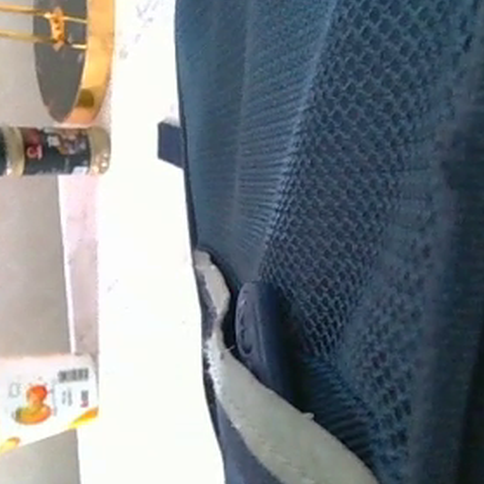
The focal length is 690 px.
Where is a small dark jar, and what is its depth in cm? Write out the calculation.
Location: (33, 150)
Edges: (33, 127), (33, 176)
Size in pixels = 176 − 127 = 49 px
Physical size ≈ 3.6 cm
Distance from the camera = focal length × physical size ÷ size in pixels = 690 × 3.6 ÷ 49 = 50.7 cm
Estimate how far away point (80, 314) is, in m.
0.635
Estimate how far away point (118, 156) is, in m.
0.529
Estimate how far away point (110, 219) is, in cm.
55.3
